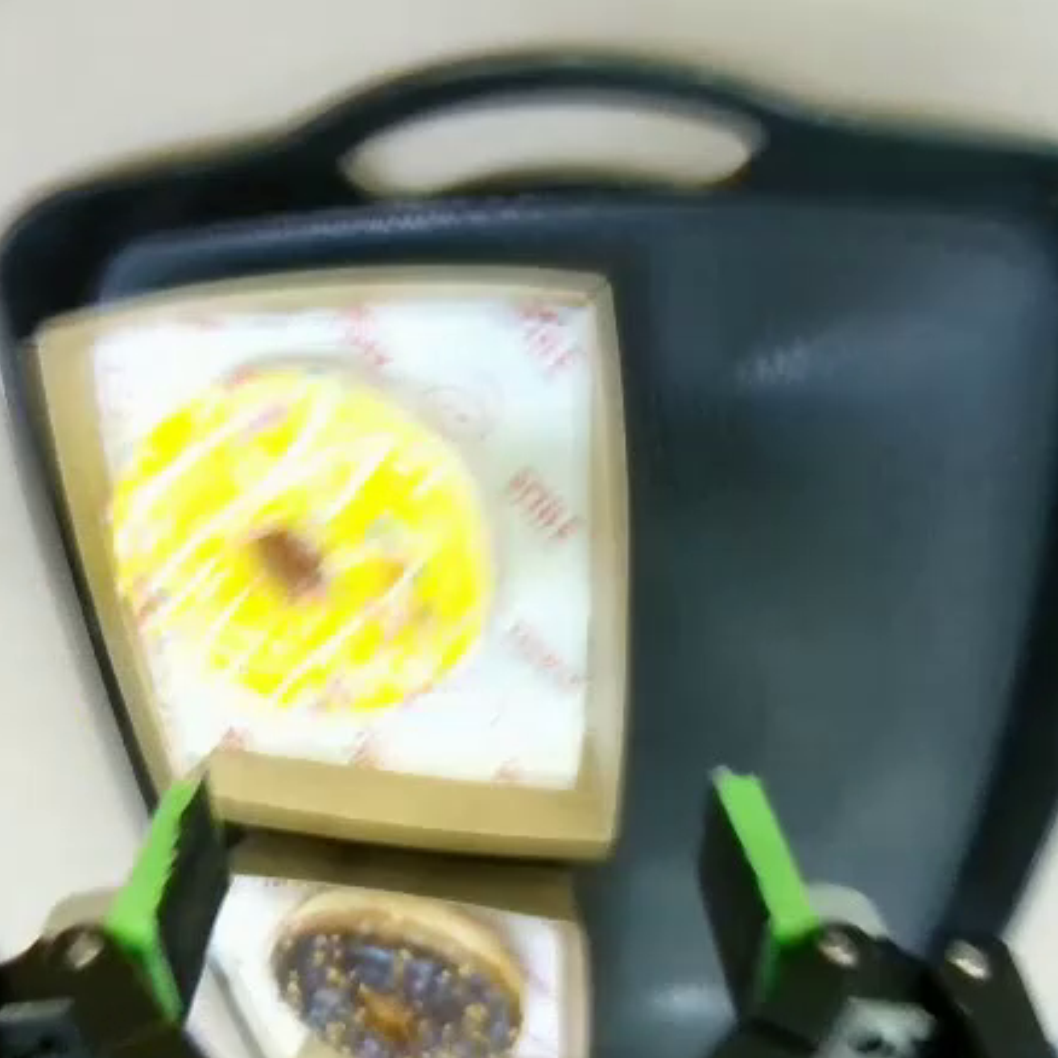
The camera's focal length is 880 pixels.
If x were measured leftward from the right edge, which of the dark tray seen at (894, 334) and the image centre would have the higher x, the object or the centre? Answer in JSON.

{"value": "the centre"}

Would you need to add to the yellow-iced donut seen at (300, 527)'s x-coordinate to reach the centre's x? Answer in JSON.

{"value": "yes"}

